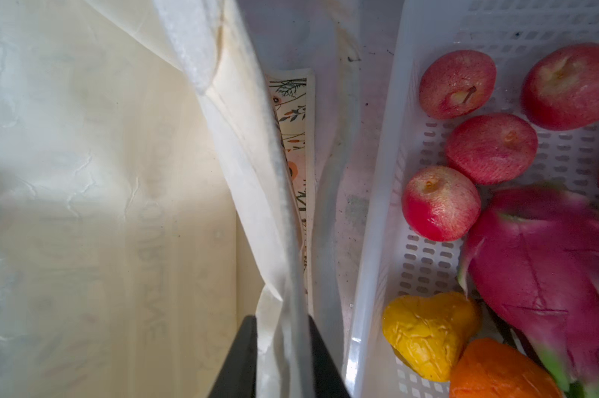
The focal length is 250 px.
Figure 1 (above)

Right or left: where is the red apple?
right
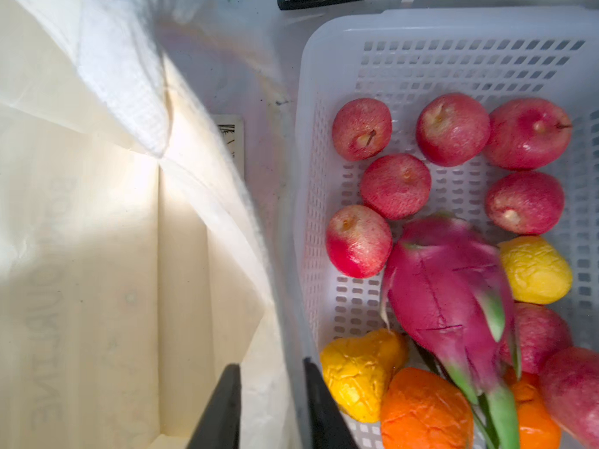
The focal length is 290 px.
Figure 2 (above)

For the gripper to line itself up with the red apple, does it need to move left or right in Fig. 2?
right
